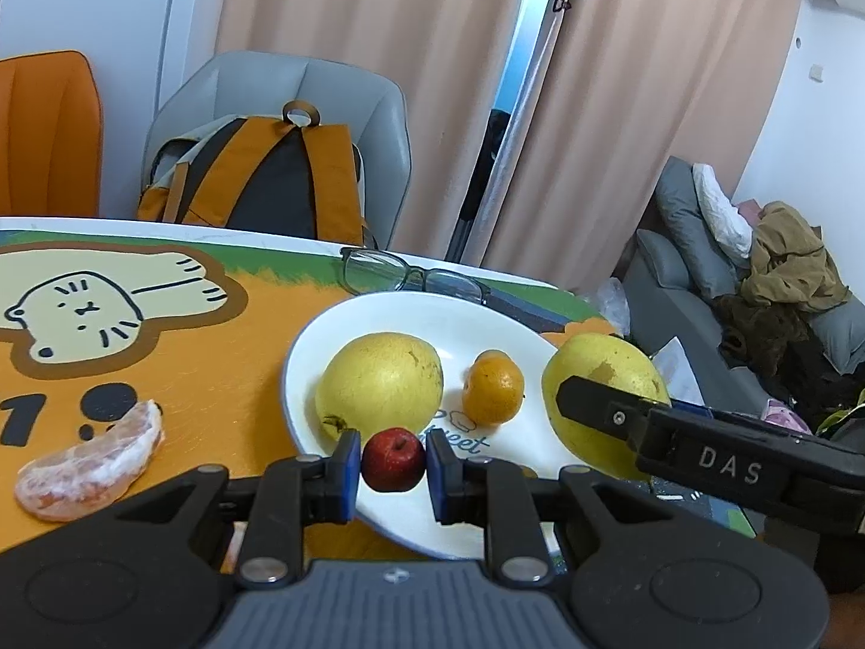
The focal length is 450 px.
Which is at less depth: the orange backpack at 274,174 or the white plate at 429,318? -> the white plate
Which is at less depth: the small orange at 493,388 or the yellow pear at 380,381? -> the yellow pear
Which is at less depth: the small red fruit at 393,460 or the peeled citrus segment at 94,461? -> the small red fruit
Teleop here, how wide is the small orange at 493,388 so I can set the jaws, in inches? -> 1.5in
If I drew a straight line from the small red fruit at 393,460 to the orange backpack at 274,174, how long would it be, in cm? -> 58.7cm
